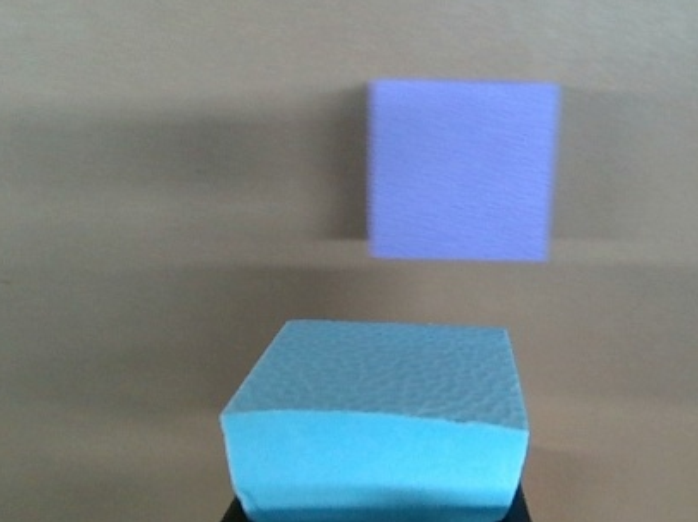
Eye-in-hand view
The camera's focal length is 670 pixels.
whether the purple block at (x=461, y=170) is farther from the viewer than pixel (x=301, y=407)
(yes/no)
Yes.
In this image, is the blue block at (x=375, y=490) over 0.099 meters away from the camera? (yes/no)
Yes.
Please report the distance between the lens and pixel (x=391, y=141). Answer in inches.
Maybe 8.3 inches.
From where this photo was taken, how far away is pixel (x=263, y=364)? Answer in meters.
Roughly 0.151 meters from the viewpoint.
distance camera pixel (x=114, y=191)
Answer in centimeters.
I'd estimate 29.4 centimeters.
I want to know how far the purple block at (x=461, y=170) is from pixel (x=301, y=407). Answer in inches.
4.3 inches
